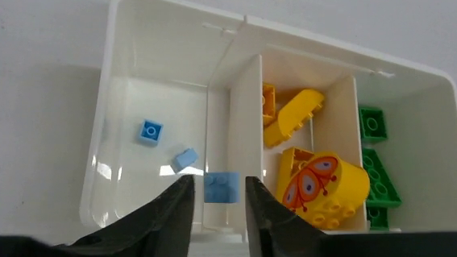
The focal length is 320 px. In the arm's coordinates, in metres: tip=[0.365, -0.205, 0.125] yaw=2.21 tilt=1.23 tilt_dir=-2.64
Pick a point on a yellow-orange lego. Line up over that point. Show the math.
Yellow-orange lego: pixel (297, 111)
Spot straight below the gripper: (176, 210)
Offset right in the picture: about 0.092 m
Offset up in the picture: about 0.084 m
Picture right, in the arm's axes = (cos(yaw), sin(yaw)) = (cos(2.21), sin(2.21)) = (-0.597, 0.803)
Picture up, in the arm's axes = (-sin(yaw), cos(yaw)) = (-0.803, -0.597)
Move = offset right * picture right + offset up * picture up = 0.092 * (-0.597, 0.803) + 0.084 * (-0.803, -0.597) = (-0.122, 0.024) m
Target = tip + move = (0.365, -0.205) + (-0.122, 0.024) = (0.243, -0.181) m
Length of the move = sqrt((-0.122)^2 + 0.024^2) = 0.124 m
Lined up to begin with (within 0.02 m)? 0.124 >= 0.02, so no
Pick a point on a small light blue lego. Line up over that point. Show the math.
Small light blue lego: pixel (149, 135)
Spot straight below the gripper: (176, 210)
Offset right in the picture: about -0.027 m
Offset up in the picture: about 0.056 m
Picture right, in the arm's axes = (cos(yaw), sin(yaw)) = (cos(2.21), sin(2.21)) = (-0.597, 0.803)
Picture up, in the arm's axes = (-sin(yaw), cos(yaw)) = (-0.803, -0.597)
Move = offset right * picture right + offset up * picture up = -0.027 * (-0.597, 0.803) + 0.056 * (-0.803, -0.597) = (-0.029, -0.055) m
Target = tip + move = (0.365, -0.205) + (-0.029, -0.055) = (0.336, -0.260) m
Length of the move = sqrt((-0.029)^2 + (-0.055)^2) = 0.062 m
Lined up to begin with (within 0.02 m)? 0.062 >= 0.02, so no
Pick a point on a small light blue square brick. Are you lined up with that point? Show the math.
Small light blue square brick: pixel (187, 158)
Spot straight below the gripper: (176, 210)
Offset right in the picture: about 0.005 m
Offset up in the picture: about 0.040 m
Picture right, in the arm's axes = (cos(yaw), sin(yaw)) = (cos(2.21), sin(2.21)) = (-0.597, 0.803)
Picture up, in the arm's axes = (-sin(yaw), cos(yaw)) = (-0.803, -0.597)
Move = offset right * picture right + offset up * picture up = 0.005 * (-0.597, 0.803) + 0.040 * (-0.803, -0.597) = (-0.035, -0.020) m
Target = tip + move = (0.365, -0.205) + (-0.035, -0.020) = (0.330, -0.225) m
Length of the move = sqrt((-0.035)^2 + (-0.020)^2) = 0.040 m
Lined up (within 0.02 m)? 0.040 >= 0.02, so no
